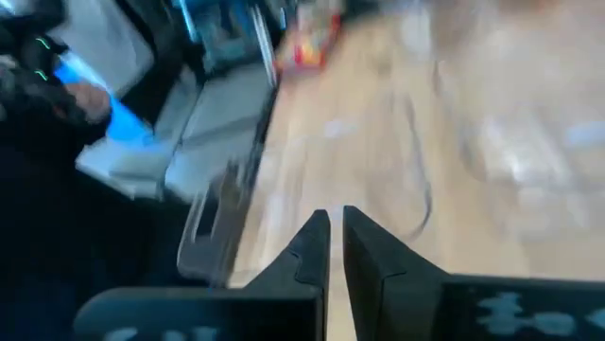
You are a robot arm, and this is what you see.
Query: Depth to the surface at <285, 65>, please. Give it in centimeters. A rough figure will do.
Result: 65 cm.
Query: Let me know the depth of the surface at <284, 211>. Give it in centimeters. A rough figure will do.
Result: 43 cm.
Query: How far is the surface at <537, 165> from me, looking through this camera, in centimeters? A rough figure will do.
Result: 30 cm.
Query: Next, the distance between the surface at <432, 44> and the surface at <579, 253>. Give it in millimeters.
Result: 355 mm.
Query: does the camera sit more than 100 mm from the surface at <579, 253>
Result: Yes.
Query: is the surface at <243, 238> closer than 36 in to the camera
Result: Yes.
